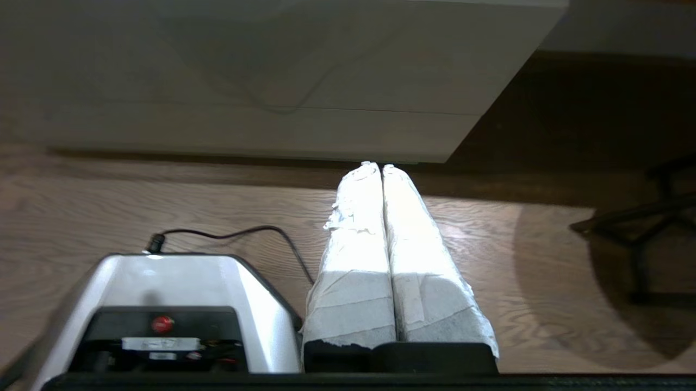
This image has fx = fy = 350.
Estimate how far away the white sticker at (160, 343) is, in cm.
61.4
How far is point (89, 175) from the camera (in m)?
0.956
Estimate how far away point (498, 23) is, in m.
0.399
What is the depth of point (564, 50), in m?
1.007
